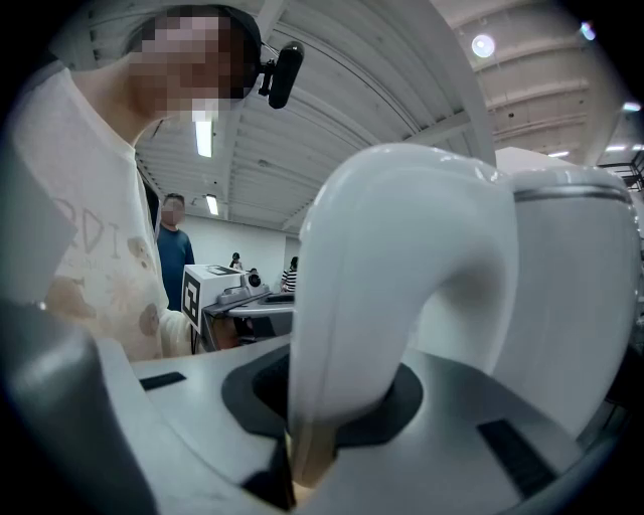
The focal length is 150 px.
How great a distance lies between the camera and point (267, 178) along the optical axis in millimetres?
2709

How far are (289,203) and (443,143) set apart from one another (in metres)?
3.474

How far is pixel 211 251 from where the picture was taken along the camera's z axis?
4.416m

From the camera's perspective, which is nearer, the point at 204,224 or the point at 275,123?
the point at 275,123

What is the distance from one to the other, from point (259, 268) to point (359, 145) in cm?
475.8

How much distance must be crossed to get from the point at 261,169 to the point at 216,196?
5.732 feet

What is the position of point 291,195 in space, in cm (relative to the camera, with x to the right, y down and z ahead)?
(-78.3, -148.5, 339.1)

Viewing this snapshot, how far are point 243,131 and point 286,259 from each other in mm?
4325

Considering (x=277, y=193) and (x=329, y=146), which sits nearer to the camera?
(x=329, y=146)

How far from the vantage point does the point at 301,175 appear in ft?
8.626

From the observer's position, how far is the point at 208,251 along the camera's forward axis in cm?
437.1

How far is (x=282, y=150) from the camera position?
1.992 m

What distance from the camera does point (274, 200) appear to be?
3.622 metres

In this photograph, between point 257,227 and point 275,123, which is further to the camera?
point 257,227

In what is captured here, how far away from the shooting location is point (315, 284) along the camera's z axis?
0.082m

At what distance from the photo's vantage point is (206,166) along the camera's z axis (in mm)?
2143

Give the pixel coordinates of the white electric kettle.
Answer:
(578, 282)

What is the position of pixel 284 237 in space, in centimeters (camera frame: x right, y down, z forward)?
(-151.6, -77.4, 558.6)
